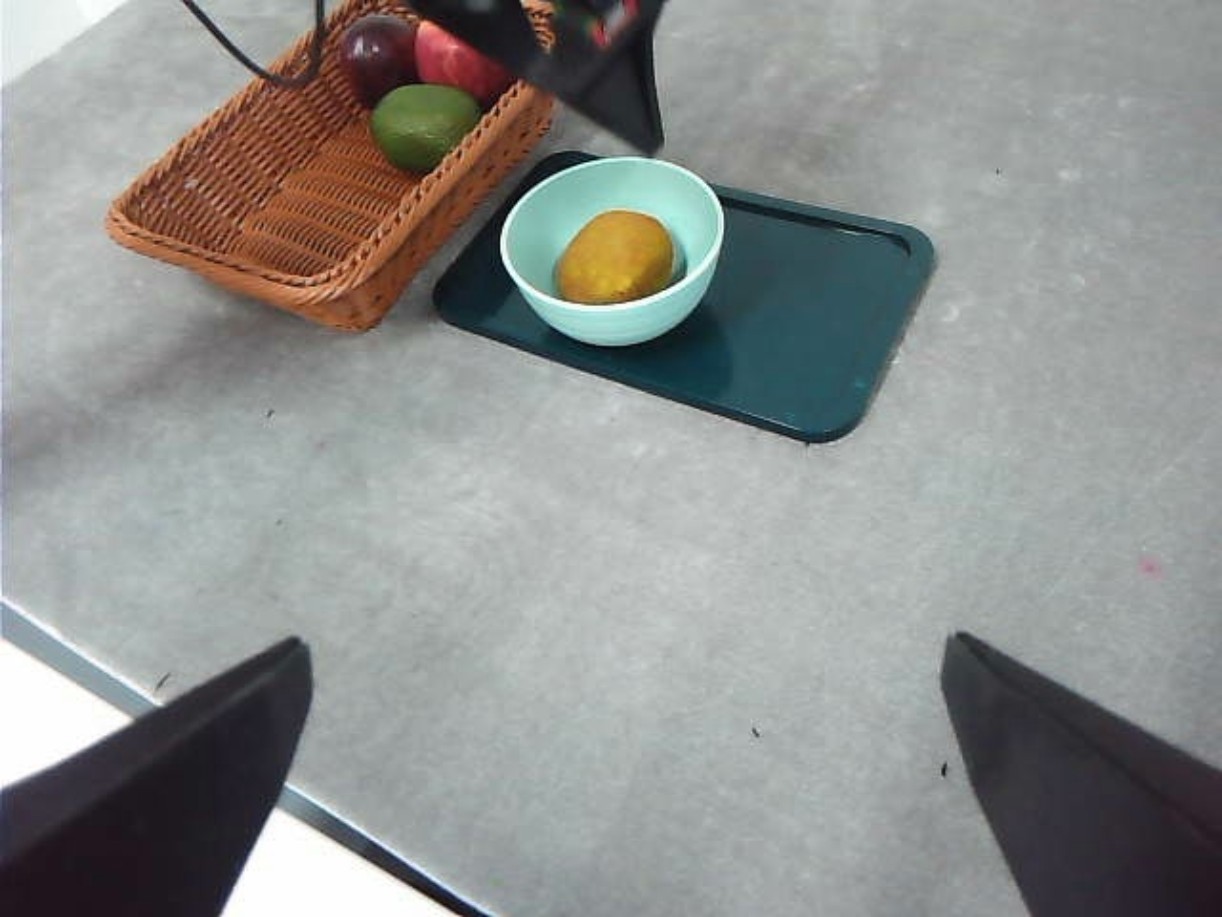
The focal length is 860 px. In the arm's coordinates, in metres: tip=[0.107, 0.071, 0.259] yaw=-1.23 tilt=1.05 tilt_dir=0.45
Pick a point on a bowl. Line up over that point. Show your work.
Bowl: pixel (543, 222)
Where the gripper would land: below the picture
Offset right in the picture ≈ -0.081 m
Offset up in the picture ≈ 0.355 m
Picture right, in the arm's axes = (cos(yaw), sin(yaw)) = (cos(-1.23), sin(-1.23)) = (0.334, -0.942)
Picture up, in the arm's axes = (-sin(yaw), cos(yaw)) = (0.942, 0.334)
Move = offset right · picture right + offset up · picture up = -0.081 · (0.334, -0.942) + 0.355 · (0.942, 0.334) = (0.307, 0.195) m
Target = tip + move = (0.107, 0.071) + (0.307, 0.195) = (0.414, 0.266) m
Distance to move = √(0.307² + 0.195²) = 0.364 m
Lined up to begin with (within 0.02 m)? 0.364 ≥ 0.02, so no
